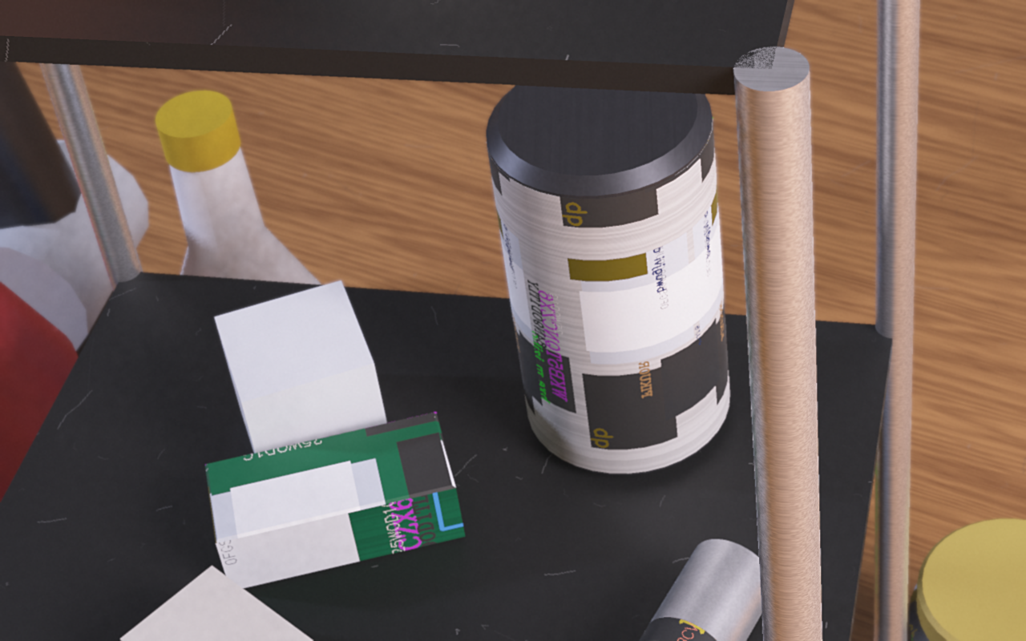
I'd like to know the distance between the can located at (613, 271) and the block located at (300, 368). A rough figure will do. Reply in plain English. Going straight from the can located at (613, 271) to the block located at (300, 368) covers 11cm.
How far does the point at (1020, 610) lie from the point of view of this shot? A rough figure will do. Reply in plain English. The depth of the point at (1020, 610) is 83cm.
How far is the box located at (333, 501) from where the picture was taken? A rough figure will do. Reply in plain English. The range from the camera to the box located at (333, 501) is 64cm.
From where this photo was taken, how far away is the block located at (300, 368)? A rough figure will do. Reply in plain English. From where the picture was taken, the block located at (300, 368) is about 66cm away.
